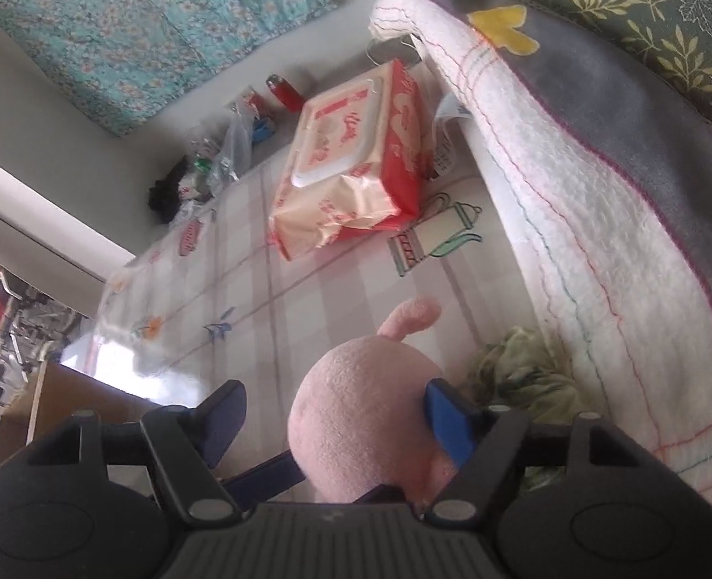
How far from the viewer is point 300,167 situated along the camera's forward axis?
1.066 feet

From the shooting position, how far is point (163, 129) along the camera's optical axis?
168.9 cm

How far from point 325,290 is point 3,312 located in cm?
214.3

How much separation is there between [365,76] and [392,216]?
0.16 meters

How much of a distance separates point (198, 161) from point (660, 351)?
5.866 feet

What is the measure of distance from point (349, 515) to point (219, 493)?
0.072 ft

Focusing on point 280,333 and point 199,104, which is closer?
point 280,333

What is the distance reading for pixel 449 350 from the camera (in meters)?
0.24

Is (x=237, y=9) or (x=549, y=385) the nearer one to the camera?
(x=549, y=385)

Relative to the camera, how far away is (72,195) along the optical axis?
53.64 inches

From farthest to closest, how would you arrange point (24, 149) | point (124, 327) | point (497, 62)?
point (24, 149), point (124, 327), point (497, 62)

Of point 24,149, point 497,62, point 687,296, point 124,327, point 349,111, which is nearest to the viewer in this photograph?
point 687,296

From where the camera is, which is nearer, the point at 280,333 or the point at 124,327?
the point at 280,333

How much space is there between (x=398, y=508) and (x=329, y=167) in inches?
10.69

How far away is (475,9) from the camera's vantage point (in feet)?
0.75

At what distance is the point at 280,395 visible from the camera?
0.30 meters

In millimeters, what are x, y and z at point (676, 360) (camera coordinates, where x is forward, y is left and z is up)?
(115, -116, -25)

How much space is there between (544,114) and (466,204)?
0.11m

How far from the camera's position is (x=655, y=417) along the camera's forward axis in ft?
0.38

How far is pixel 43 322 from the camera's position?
1599 mm

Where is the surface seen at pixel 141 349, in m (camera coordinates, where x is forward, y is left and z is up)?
(0.473, 0.271, -0.076)

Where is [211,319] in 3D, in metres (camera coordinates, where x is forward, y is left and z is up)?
(0.403, 0.146, -0.030)

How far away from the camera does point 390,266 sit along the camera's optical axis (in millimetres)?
295
